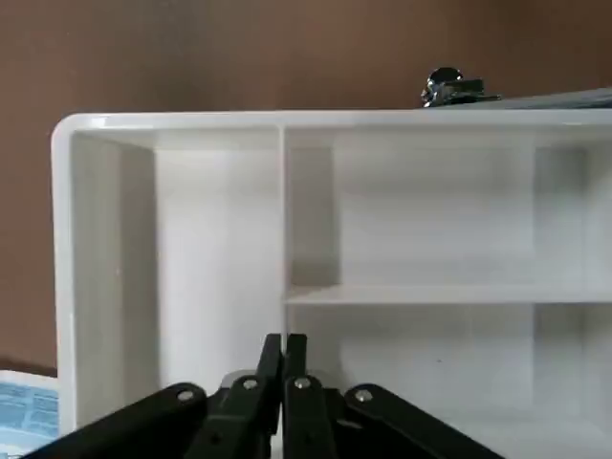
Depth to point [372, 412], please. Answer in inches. 3.8
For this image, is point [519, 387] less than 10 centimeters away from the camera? no
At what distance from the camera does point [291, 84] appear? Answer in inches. 11.2
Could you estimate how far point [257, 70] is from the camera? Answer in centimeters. 28.8
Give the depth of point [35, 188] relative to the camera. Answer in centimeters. 31.4
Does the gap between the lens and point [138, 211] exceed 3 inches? yes
